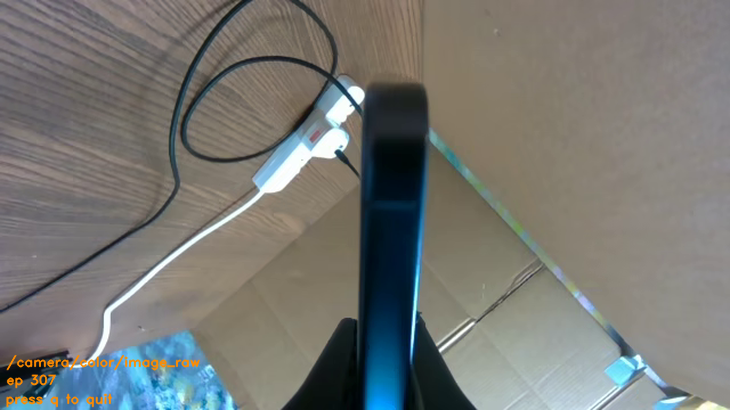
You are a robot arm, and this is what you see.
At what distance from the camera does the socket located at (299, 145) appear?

511 millimeters

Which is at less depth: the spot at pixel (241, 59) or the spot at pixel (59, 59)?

the spot at pixel (59, 59)

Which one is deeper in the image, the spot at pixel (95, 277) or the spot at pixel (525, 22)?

the spot at pixel (95, 277)

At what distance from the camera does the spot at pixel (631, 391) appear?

818 millimeters

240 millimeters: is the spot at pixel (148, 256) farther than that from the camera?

yes

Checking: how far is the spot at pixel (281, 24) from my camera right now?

349 millimeters

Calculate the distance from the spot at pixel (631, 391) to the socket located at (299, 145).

899 millimeters

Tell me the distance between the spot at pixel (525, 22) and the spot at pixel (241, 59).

278 millimeters

